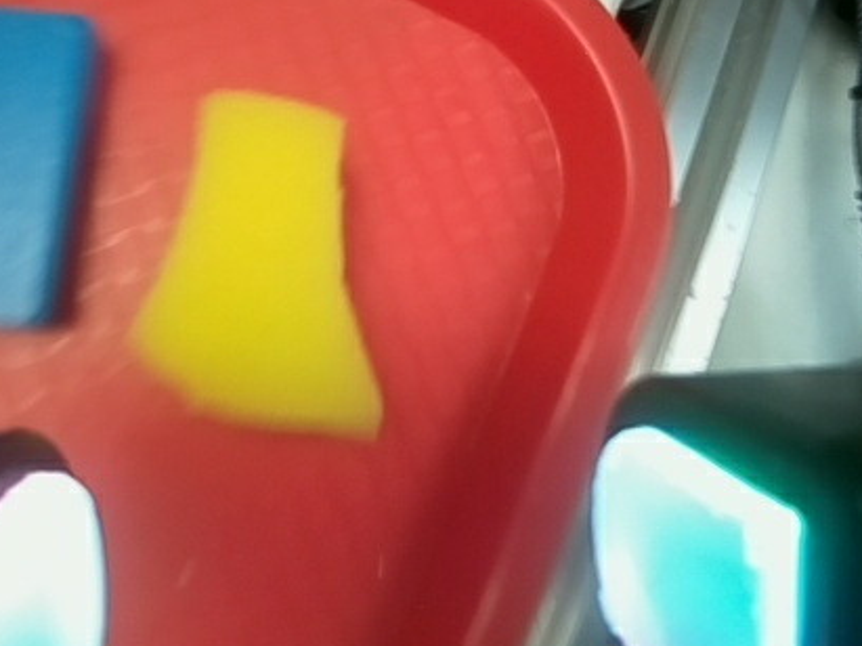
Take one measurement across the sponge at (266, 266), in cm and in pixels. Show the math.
Physical size ≈ 5.8 cm
Opposite edges: (252, 425), (282, 97)
Apparent size = √((282 - 252)² + (425 - 97)²) = 329 px
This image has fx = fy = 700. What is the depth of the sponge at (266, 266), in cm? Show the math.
Depth = focal length × physical size / apparent size = 700 × 5.8 / 329 = 12.3 cm
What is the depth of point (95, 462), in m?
0.134
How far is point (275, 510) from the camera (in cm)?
13.8
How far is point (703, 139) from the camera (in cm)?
15.4
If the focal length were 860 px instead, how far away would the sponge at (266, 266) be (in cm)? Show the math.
Depth = focal length × physical size / apparent size = 860 × 5.8 / 329 = 15.2 cm
